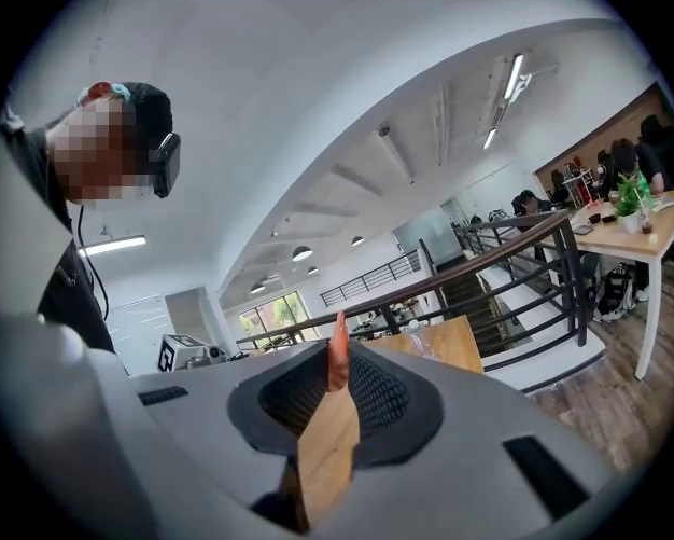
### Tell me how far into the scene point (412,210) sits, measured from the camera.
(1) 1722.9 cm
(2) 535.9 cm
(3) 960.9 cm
2

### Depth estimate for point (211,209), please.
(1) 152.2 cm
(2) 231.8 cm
2

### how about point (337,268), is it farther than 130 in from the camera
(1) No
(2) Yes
2

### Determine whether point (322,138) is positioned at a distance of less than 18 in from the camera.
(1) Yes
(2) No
2

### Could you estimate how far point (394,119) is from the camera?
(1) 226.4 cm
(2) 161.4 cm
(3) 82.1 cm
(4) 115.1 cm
1

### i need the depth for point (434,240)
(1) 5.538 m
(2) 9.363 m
1

